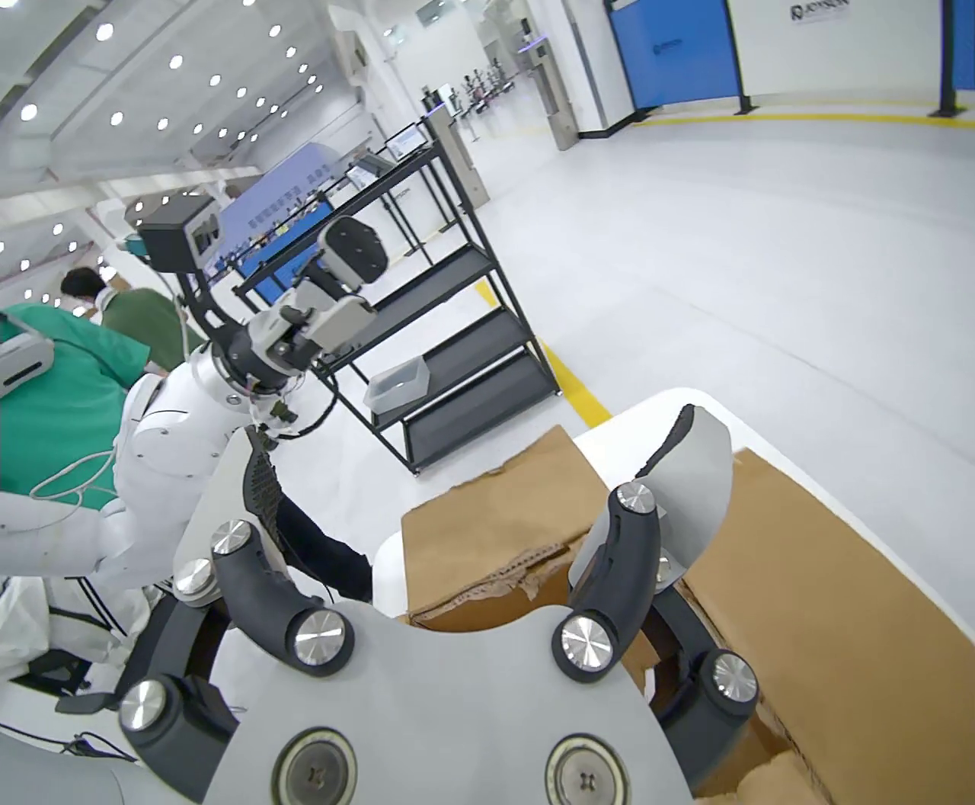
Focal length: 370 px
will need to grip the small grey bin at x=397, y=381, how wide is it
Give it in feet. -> 1 ft
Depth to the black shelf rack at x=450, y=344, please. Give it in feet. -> 6 ft
